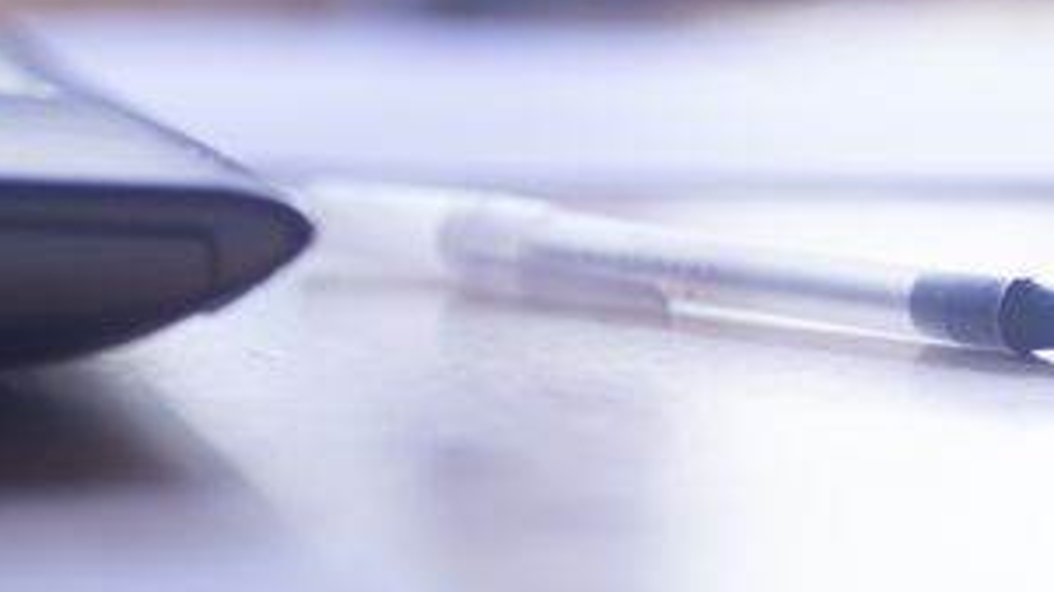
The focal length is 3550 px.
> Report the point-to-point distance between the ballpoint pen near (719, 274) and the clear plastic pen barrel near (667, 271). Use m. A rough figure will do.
That's roughly 0.01 m.
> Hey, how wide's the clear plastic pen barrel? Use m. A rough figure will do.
I'd say 0.01 m.
